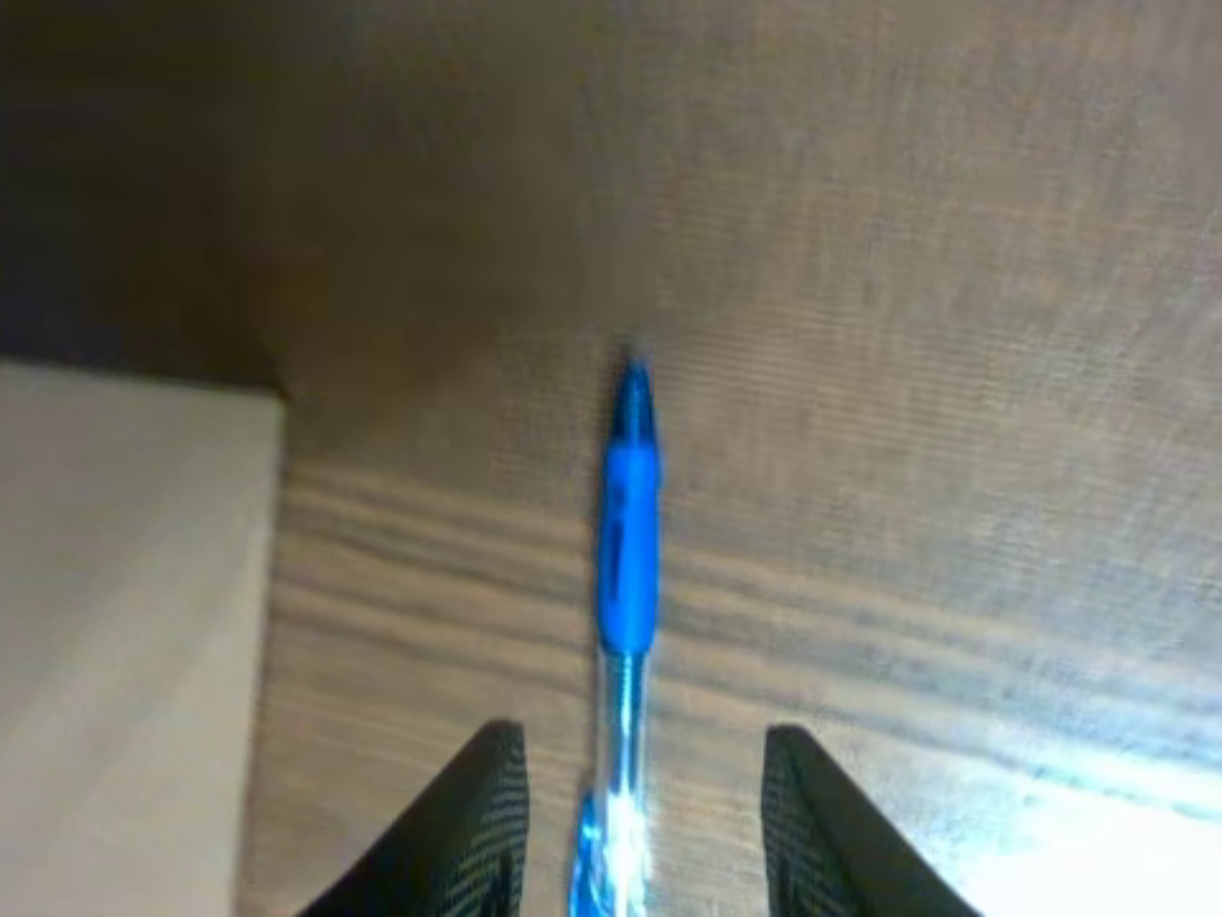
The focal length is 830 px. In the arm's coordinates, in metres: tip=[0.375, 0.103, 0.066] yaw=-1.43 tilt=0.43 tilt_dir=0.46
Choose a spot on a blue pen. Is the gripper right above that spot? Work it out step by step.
Blue pen: at (632, 538)
Spot straight below the gripper: (701, 620)
Gap right in the image ≈ -0.013 m
Gap up in the image ≈ 0.017 m
Image right, in the arm's axes = (cos(yaw), sin(yaw)) = (cos(-1.43), sin(-1.43)) = (0.140, -0.990)
Image up, in the arm's axes = (-sin(yaw), cos(yaw)) = (0.990, 0.140)
Move = gap right * image right + gap up * image up = -0.013 * (0.140, -0.990) + 0.017 * (0.990, 0.140) = (0.015, 0.015) m
Target = tip + move = (0.375, 0.103) + (0.015, 0.015) = (0.390, 0.118) m
Distance to move = sqrt(0.015^2 + 0.015^2) = 0.021 m
Lined up (within 0.02 m)? 0.021 >= 0.02, so no
